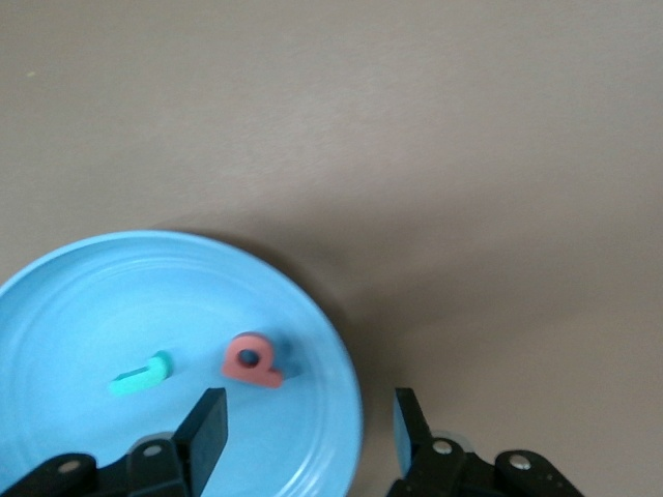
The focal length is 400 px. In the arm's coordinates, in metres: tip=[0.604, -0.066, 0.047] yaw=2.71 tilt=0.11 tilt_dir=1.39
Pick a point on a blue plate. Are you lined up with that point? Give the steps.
Blue plate: at (109, 300)
Spot straight below the gripper: (312, 359)
Error right in the picture ≈ -0.102 m
Error up in the picture ≈ 0.032 m
Picture right, in the arm's axes = (cos(yaw), sin(yaw)) = (cos(2.71), sin(2.71)) = (-0.908, 0.418)
Picture up, in the arm's axes = (-sin(yaw), cos(yaw)) = (-0.418, -0.908)
Move = error right × picture right + error up × picture up = -0.102 × (-0.908, 0.418) + 0.032 × (-0.418, -0.908) = (0.079, -0.072) m
Target = tip + move = (0.604, -0.066) + (0.079, -0.072) = (0.683, -0.138) m
Distance to move = √(0.079² + (-0.072)²) = 0.107 m
Lined up (within 0.02 m)? 0.107 ≥ 0.02, so no
